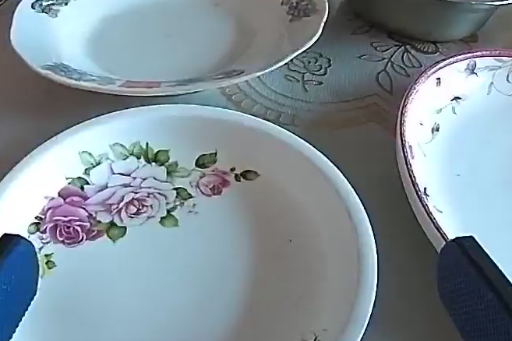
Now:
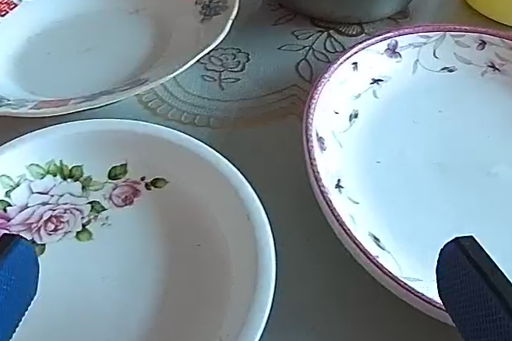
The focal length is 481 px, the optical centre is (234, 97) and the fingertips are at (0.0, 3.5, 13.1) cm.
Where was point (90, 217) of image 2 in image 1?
[176, 203]
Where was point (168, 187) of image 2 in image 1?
[260, 180]
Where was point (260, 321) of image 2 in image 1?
[363, 320]
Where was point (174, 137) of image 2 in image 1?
[271, 130]
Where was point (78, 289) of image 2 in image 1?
[160, 276]
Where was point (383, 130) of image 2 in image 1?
[461, 145]
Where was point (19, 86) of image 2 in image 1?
[97, 65]
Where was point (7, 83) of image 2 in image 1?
[84, 60]
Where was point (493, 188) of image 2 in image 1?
out of view
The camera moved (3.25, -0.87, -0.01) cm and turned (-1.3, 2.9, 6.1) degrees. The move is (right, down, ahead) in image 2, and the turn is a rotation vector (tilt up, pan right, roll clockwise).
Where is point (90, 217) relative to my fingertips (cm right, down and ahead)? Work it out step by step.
Same point in image 1: (176, 203)
Lens distortion: too large to triangulate
Depth by eye ~ 19.7 cm
Right of the camera ~ -6.2 cm
Down from the camera ~ 5.2 cm
From the fingertips = (right, down, depth) - fingertips = (-6.2, 5.2, 19.7) - (0.0, 3.5, 13.1) = (-6.2, 1.7, 6.6) cm
Between the fingers? no
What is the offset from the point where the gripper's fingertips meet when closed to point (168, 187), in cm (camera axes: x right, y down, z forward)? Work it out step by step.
Same point in image 1: (260, 180)
Lens distortion: small
Corrected for the turn = (260, 180) rotated by (1.3, -2.9, -6.1) degrees = (244, 167)
Disparity in x = 244 - 168 = 76 px
Pixels from centre = 244 - 234 = 10 px
Depth = (focal length * move right - pixels from centre * move ahead) / disparity = (481 * 3.25 - 10 * (-0.01)) / 76 = (1563.25 - (-0.1)) / 76 = 1563.35 / 76 = 20.6 cm
Right of the camera = (x - centre x) * depth / focal length = (168 - 234) * 20.6 / 481 = -2.8 cm
Down from the camera = (y - centre y) * depth / focal length = (187 - 97) * 20.6 / 481 = 3.9 cm
From the fingertips = (right, down, depth) - fingertips = (-2.8, 3.9, 20.6) - (0.0, 3.5, 13.1) = (-2.8, 0.4, 7.5) cm
Between the fingers? no
